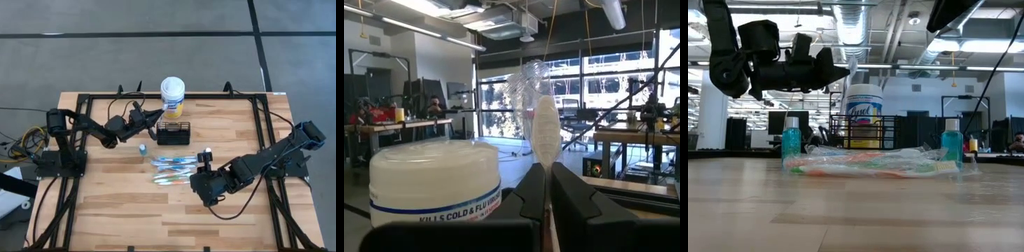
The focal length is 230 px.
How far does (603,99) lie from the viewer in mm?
4053

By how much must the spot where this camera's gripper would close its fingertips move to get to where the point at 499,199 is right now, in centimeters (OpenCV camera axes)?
(-2.9, 4.5, 9.3)

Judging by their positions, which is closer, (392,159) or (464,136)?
(392,159)

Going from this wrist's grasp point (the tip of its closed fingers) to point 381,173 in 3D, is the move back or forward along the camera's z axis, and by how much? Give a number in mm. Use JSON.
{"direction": "forward", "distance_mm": 57}

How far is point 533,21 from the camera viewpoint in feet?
15.421

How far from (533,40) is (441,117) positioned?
2511 millimetres

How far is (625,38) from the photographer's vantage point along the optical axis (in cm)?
385.3

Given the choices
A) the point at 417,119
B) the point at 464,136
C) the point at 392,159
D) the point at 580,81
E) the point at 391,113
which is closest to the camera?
the point at 392,159

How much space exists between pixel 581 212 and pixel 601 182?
0.677 meters

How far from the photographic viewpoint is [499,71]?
5.302 meters

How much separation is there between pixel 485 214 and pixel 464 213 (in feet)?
0.063

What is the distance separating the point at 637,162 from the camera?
265.2 cm

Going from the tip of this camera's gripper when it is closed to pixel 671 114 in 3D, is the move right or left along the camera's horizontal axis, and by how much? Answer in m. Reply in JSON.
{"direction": "right", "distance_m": 1.377}

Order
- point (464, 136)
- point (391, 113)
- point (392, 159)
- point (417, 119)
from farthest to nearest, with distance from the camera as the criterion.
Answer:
point (464, 136) > point (417, 119) > point (391, 113) > point (392, 159)

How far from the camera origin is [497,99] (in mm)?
5233

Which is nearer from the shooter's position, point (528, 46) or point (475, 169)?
point (475, 169)

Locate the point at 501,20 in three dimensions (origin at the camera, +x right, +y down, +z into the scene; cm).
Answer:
(-21.0, -211.8, 456.1)

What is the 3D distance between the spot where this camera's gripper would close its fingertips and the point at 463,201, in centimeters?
8.6

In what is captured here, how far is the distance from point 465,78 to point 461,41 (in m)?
0.807

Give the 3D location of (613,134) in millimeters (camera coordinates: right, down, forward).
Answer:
(761, 60, 1643)

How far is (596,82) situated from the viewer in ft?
13.496

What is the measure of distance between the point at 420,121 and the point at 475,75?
98.03 inches

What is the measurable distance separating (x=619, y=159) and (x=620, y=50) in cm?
235.2

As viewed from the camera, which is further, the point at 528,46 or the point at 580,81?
the point at 528,46

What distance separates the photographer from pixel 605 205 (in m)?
0.063

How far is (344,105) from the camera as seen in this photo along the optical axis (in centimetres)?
404.0

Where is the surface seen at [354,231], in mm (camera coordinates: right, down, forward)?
(-1441, 976, 2158)
